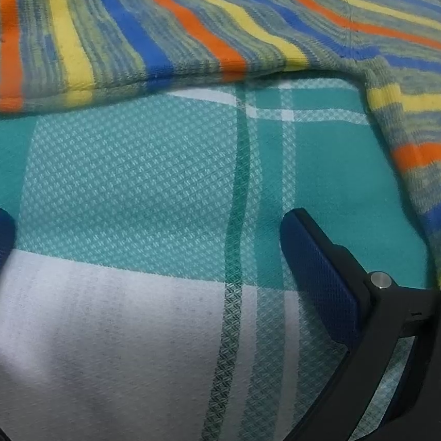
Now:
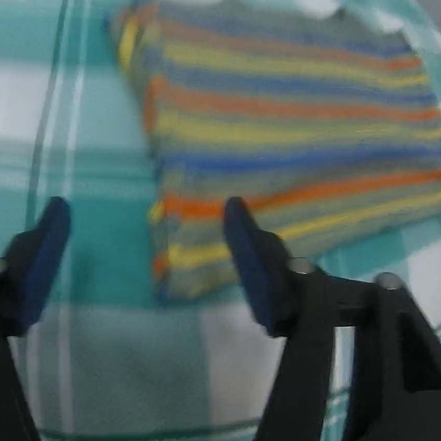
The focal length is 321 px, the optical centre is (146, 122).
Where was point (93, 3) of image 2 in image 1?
out of view
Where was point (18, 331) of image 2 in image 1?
on the gripper
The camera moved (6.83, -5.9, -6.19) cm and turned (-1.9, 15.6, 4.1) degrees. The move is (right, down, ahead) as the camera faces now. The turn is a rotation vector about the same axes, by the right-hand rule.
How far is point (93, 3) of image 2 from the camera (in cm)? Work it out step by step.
In image 1: out of view, so can't triangulate
Estimated depth ≈ 29.0 cm
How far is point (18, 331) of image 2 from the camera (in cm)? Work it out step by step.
In image 1: it moves with the camera, so can't triangulate
Estimated depth ≈ 6.4 cm
